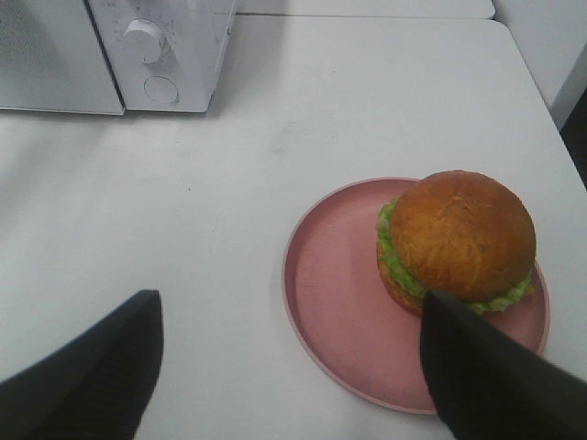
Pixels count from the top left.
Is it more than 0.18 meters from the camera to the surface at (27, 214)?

Yes.

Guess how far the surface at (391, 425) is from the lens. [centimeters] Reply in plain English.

The estimated depth of the surface at (391, 425) from the camera is 31.8 centimeters.

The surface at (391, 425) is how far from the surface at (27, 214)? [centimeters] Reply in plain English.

The direct distance between the surface at (27, 214) and the surface at (391, 425) works out to 37.5 centimeters.

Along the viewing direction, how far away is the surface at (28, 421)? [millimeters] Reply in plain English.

In this image, the depth of the surface at (28, 421) is roughly 62 millimeters.

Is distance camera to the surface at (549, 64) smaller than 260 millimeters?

No.

